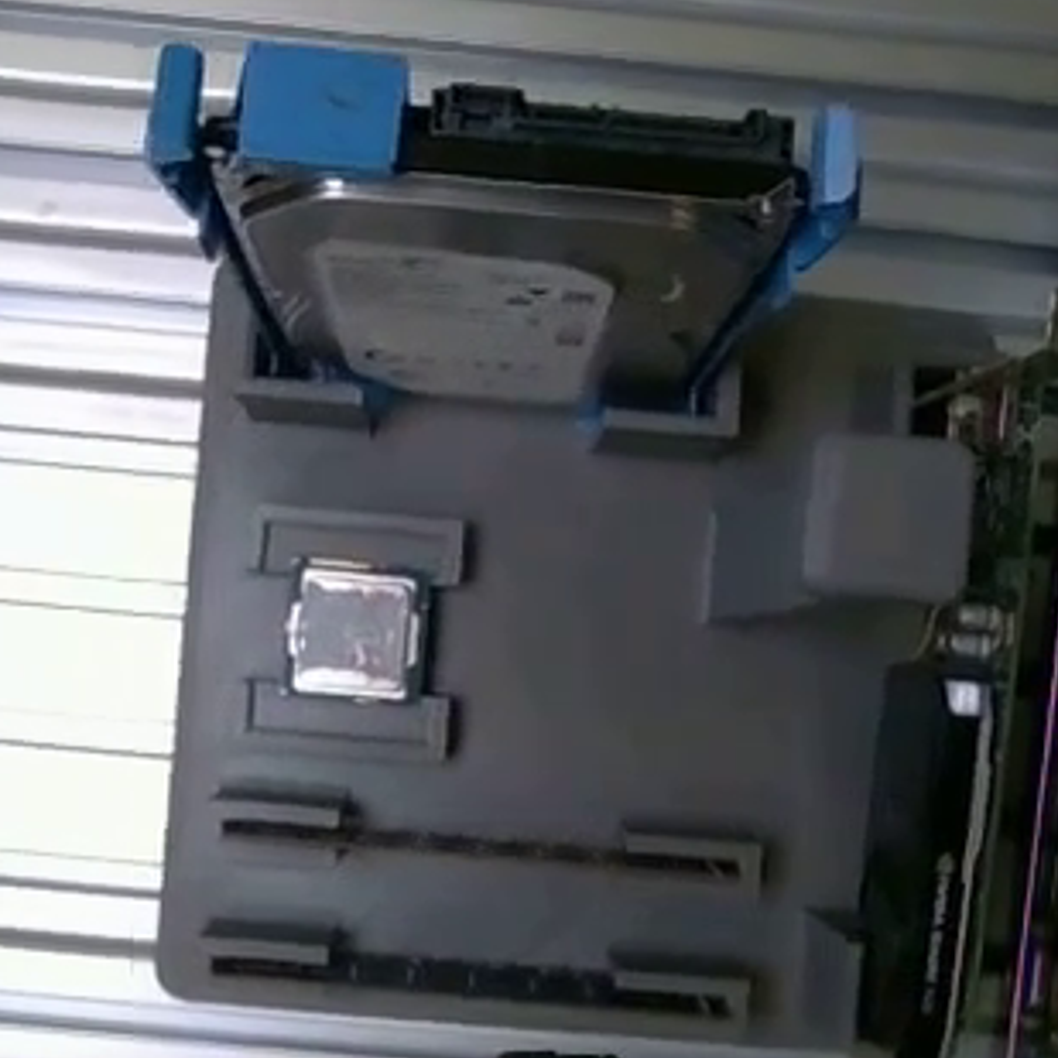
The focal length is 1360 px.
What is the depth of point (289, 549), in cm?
36.2
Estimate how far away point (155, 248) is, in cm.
37.7
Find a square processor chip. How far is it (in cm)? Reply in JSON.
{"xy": [350, 614], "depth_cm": 35.8}
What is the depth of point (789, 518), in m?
0.256
